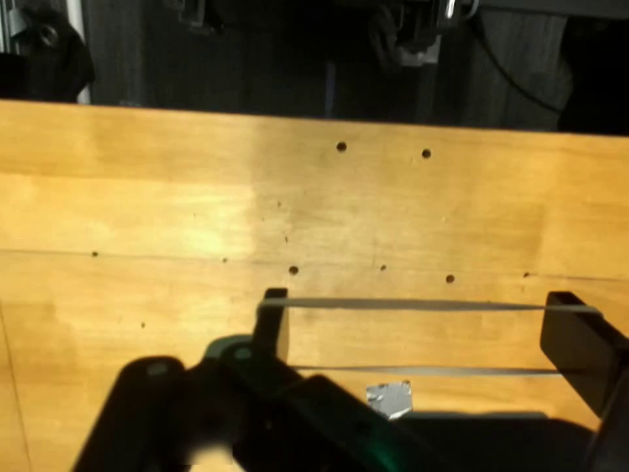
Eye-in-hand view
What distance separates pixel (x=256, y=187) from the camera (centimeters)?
47.1 centimeters

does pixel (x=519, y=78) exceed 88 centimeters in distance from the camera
yep

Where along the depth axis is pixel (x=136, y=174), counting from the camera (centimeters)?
47.1 centimeters

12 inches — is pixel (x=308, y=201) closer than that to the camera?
nope

